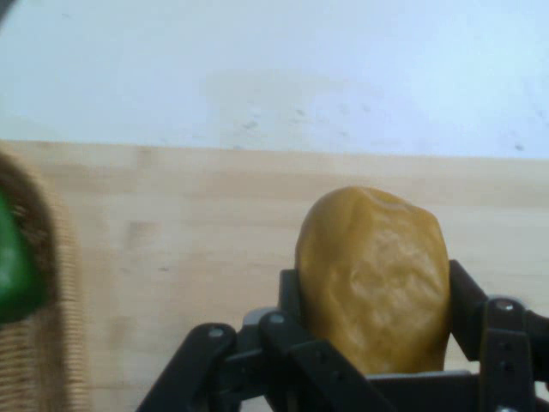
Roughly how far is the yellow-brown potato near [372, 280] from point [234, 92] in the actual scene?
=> 13.7 inches.
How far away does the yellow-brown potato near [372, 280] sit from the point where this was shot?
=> 5.9 inches.
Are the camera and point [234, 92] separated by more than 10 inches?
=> Yes.
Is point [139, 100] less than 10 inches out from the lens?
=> No.
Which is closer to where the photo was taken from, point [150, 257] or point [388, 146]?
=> Point [150, 257].
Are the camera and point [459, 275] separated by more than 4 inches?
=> Yes.
